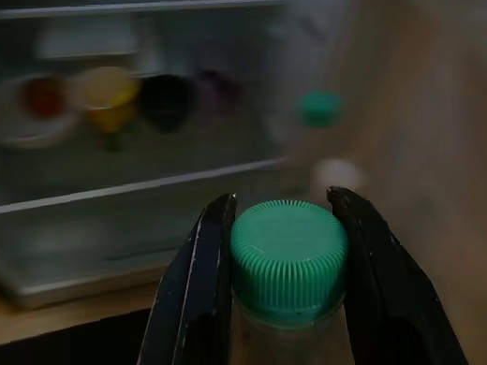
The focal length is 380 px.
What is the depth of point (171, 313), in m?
0.07
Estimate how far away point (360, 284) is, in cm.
7.8
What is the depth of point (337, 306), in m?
0.08
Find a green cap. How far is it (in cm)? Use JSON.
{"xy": [288, 243], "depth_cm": 8.3}
